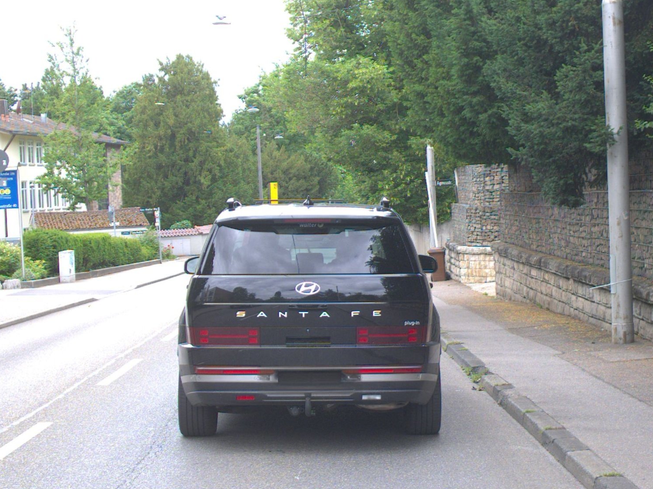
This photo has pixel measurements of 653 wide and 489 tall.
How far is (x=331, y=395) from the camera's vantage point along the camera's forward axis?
32.5 feet

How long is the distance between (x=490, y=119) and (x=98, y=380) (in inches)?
323

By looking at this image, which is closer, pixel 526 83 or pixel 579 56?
pixel 579 56

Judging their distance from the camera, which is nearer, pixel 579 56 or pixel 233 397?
pixel 233 397

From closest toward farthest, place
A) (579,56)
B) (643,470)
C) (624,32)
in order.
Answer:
(643,470) < (624,32) < (579,56)

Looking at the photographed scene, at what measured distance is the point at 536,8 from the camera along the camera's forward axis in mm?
19836

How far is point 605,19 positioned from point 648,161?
7.50ft

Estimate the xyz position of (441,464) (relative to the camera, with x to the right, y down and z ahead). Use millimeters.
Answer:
(754, 1438, 9894)

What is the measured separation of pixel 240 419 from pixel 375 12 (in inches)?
1658

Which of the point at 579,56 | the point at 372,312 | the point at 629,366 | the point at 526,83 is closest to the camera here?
the point at 372,312

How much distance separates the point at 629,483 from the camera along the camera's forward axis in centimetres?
851

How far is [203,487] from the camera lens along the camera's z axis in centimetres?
916

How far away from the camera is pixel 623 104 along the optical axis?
53.9 ft

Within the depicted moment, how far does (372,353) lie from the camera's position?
988cm

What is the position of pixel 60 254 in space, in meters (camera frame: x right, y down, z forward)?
(-9.00, 0.33, 50.93)

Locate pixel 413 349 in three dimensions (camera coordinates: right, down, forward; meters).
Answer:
(0.57, 0.68, 9.86)

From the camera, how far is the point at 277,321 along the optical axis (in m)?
9.77

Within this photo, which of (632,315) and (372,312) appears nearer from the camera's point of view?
(372,312)

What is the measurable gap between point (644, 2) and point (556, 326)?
573 centimetres

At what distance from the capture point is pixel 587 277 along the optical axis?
67.8ft

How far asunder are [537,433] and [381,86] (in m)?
39.3

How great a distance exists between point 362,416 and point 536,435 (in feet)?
6.36

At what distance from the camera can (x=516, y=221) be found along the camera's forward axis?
30.2 metres
